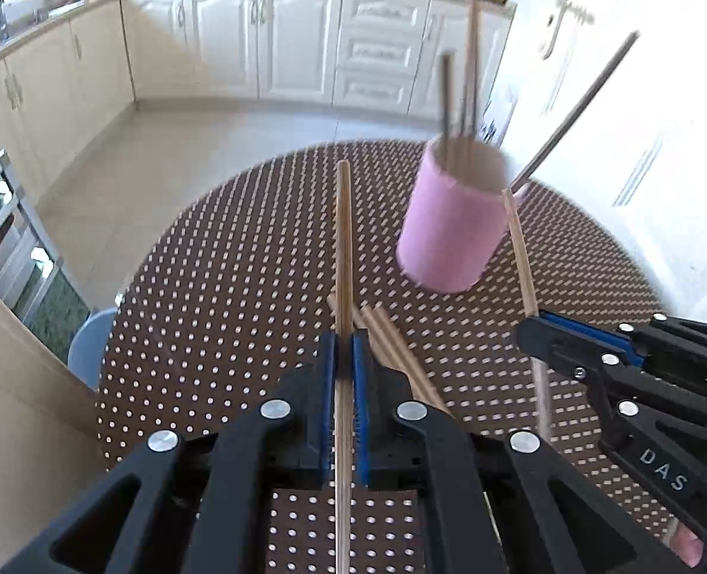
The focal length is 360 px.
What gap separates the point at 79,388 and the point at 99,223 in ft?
3.836

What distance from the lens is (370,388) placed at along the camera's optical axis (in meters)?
0.089

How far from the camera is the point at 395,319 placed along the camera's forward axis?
11.37 inches

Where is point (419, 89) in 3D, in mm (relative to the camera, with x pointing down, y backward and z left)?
(-980, -1625, -340)

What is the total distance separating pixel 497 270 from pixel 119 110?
207.9cm

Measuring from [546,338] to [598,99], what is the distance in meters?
0.627

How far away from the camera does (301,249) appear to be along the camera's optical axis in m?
0.319

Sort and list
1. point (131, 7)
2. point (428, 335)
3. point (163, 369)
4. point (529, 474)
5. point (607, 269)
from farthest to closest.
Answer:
point (131, 7), point (607, 269), point (428, 335), point (163, 369), point (529, 474)

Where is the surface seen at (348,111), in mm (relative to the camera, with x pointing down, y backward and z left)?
(-916, -1759, 21)

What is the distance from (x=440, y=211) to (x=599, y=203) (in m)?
0.492

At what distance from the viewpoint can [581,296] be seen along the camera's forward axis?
1.053ft

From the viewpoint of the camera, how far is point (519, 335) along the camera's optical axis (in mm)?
151

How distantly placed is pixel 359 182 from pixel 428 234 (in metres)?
0.149

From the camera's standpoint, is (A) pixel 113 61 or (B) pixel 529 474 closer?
(B) pixel 529 474

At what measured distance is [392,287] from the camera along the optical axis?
30.4 cm

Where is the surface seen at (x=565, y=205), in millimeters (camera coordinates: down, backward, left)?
(-98, -407, -274)

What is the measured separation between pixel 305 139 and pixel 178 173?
1.973 feet

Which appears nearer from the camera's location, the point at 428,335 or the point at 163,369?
the point at 163,369

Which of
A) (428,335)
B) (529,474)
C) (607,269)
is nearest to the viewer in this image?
(529,474)

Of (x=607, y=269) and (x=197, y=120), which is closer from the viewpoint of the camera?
(x=607, y=269)

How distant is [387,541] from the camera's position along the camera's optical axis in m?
0.187

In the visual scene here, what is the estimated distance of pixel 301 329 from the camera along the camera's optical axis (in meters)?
0.272

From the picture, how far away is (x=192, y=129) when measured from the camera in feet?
5.156
